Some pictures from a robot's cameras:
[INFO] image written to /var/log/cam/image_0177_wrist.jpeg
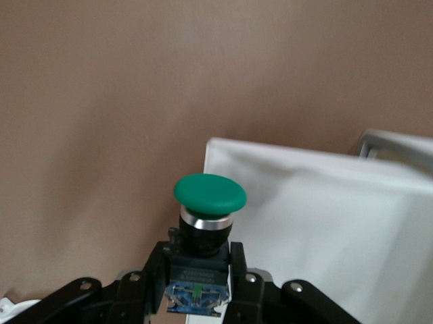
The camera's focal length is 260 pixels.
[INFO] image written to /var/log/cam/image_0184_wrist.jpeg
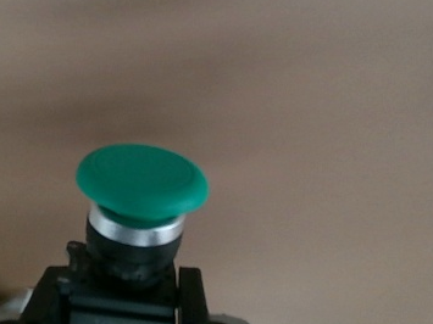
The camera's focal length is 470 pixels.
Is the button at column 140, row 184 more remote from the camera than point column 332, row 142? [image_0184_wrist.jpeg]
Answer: No.
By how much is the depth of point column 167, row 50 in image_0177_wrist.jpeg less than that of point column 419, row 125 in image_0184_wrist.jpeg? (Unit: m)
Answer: 0.136 m.
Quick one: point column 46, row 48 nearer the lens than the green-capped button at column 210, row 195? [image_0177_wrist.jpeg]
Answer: No.
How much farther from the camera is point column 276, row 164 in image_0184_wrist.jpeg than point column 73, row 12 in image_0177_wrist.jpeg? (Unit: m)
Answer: 0.150 m.
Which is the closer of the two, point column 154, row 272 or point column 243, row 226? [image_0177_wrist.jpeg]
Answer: Point column 154, row 272.
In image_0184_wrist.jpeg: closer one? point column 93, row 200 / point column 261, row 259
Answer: Point column 93, row 200.
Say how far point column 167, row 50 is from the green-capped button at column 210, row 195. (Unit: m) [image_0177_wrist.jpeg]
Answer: About 0.184 m.
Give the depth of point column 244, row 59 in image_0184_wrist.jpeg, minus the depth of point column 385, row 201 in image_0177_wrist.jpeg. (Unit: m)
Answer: 0.148 m.
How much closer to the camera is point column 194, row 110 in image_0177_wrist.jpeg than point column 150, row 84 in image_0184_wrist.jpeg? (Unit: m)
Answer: 0.083 m.
